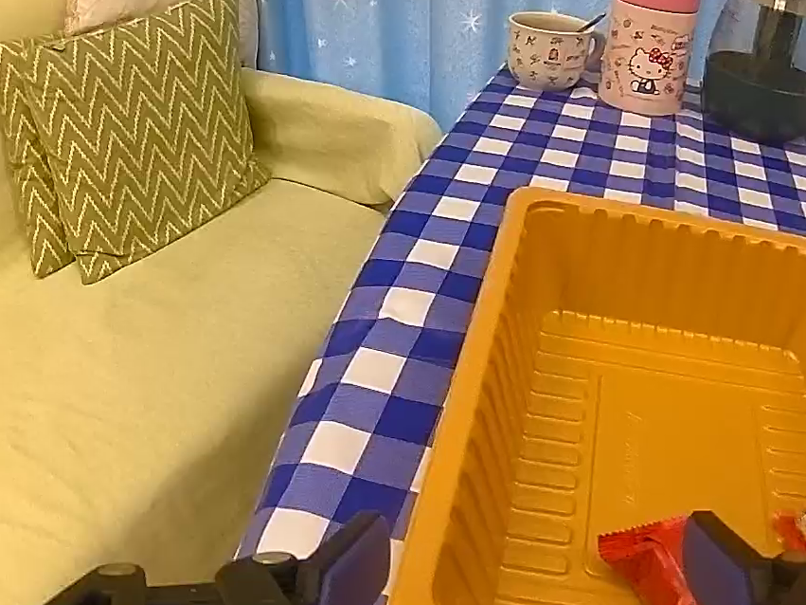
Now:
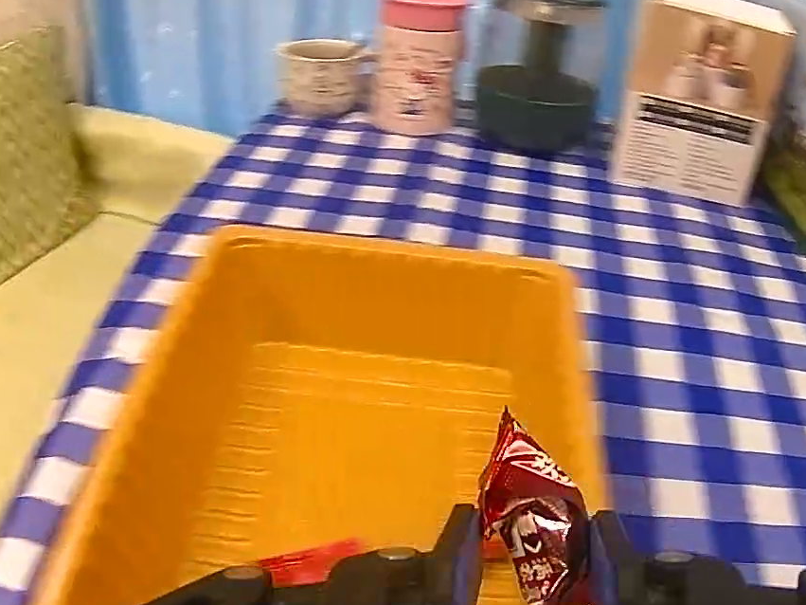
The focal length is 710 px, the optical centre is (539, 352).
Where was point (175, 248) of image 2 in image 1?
[435, 210]
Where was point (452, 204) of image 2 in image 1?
[704, 185]
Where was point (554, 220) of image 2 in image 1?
[803, 208]
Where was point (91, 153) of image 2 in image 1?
[264, 117]
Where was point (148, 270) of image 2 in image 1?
[407, 230]
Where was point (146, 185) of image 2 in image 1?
[325, 152]
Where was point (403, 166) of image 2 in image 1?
[645, 144]
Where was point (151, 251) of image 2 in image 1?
[406, 211]
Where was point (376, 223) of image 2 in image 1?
[638, 198]
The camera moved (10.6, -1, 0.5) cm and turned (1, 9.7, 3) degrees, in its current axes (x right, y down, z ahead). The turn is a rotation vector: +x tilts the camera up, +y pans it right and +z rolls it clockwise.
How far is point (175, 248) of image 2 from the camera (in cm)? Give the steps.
Match in image 1: (435, 210)
Lens distortion: too large to triangulate
Depth by eye ≈ 46.8 cm
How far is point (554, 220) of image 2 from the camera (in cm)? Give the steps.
Match in image 1: (803, 208)
Lens distortion: too large to triangulate
Depth by eye ≈ 59.0 cm
